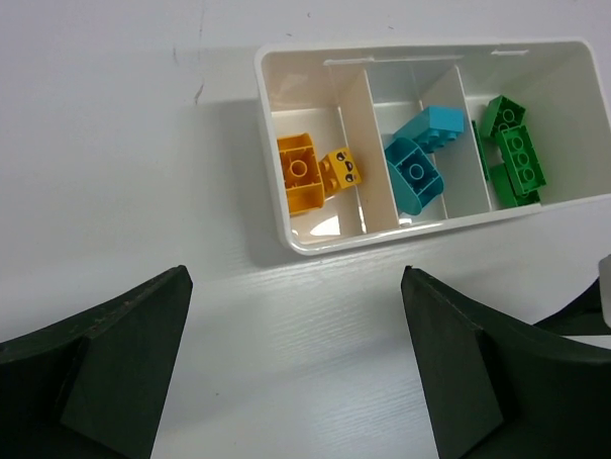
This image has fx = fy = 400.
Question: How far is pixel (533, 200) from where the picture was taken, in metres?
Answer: 0.384 m

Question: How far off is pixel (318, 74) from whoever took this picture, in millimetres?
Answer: 301 mm

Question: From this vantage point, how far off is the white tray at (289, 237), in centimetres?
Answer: 24.8 cm

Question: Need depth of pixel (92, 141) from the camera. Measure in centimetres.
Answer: 31.2 cm

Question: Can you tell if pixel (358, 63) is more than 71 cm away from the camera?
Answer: no

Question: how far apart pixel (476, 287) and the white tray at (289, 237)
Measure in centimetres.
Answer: 22.4 cm

